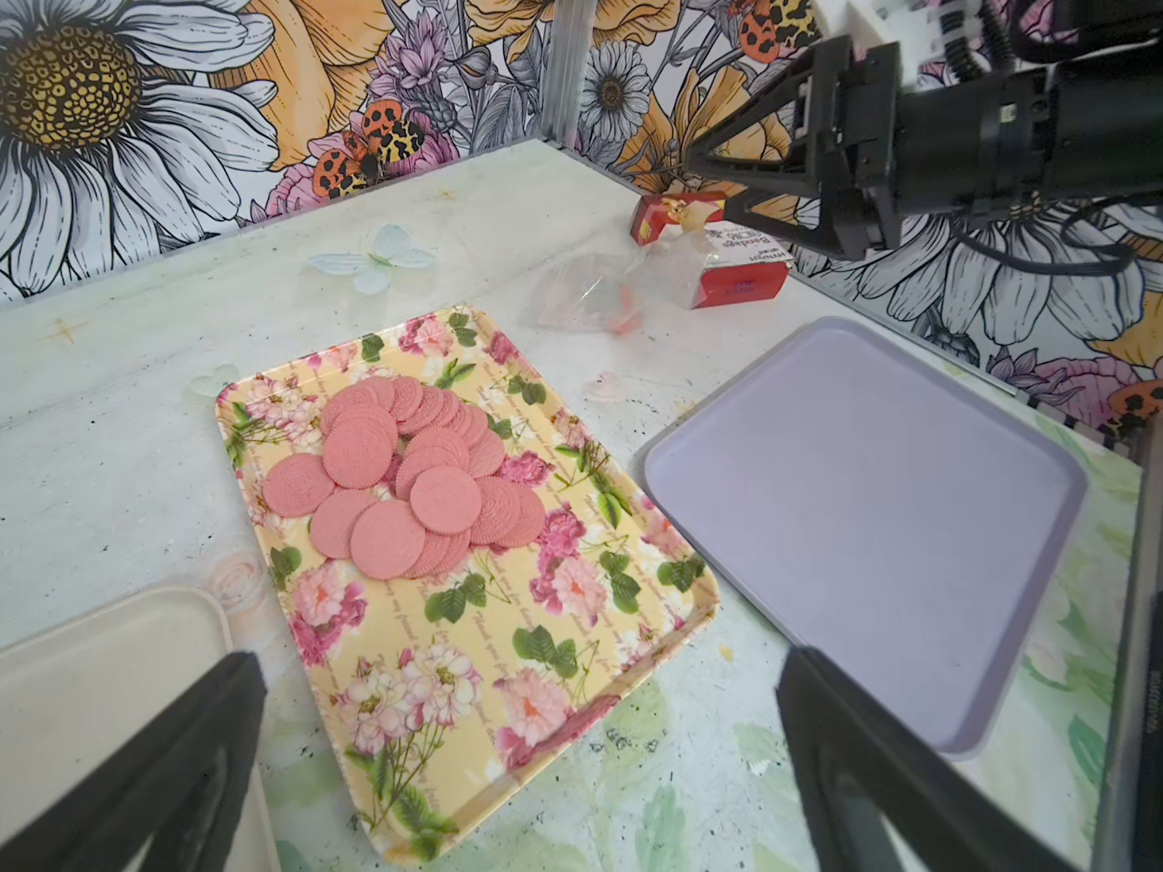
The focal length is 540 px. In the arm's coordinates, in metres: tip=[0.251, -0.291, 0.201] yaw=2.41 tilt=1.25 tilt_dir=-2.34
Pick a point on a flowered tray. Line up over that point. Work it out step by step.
Flowered tray: at (467, 669)
Where the gripper would land: (482, 840)
Gap right in the picture ≈ -0.011 m
Gap up in the picture ≈ 0.065 m
Picture right, in the arm's axes = (cos(yaw), sin(yaw)) = (cos(2.41), sin(2.41)) = (-0.744, 0.668)
Picture up, in the arm's axes = (-sin(yaw), cos(yaw)) = (-0.668, -0.744)
Move = gap right · picture right + gap up · picture up = -0.011 · (-0.744, 0.668) + 0.065 · (-0.668, -0.744) = (-0.035, -0.056) m
Target = tip + move = (0.251, -0.291) + (-0.035, -0.056) = (0.216, -0.347) m
Distance to move = √((-0.035)² + (-0.056)²) = 0.066 m
Lined up before the move (within 0.02 m)? 0.066 ≥ 0.02, so no
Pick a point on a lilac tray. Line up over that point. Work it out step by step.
Lilac tray: at (874, 504)
Where the gripper would land: (482, 840)
Gap right in the picture ≈ 0.269 m
Gap up in the picture ≈ 0.176 m
Picture right, in the arm's axes = (cos(yaw), sin(yaw)) = (cos(2.41), sin(2.41)) = (-0.744, 0.668)
Picture up, in the arm's axes = (-sin(yaw), cos(yaw)) = (-0.668, -0.744)
Move = gap right · picture right + gap up · picture up = 0.269 · (-0.744, 0.668) + 0.176 · (-0.668, -0.744) = (-0.318, 0.049) m
Target = tip + move = (0.251, -0.291) + (-0.318, 0.049) = (-0.067, -0.242) m
Distance to move = √((-0.318)² + 0.049²) = 0.322 m
Lined up before the move (within 0.02 m)? 0.322 ≥ 0.02, so no
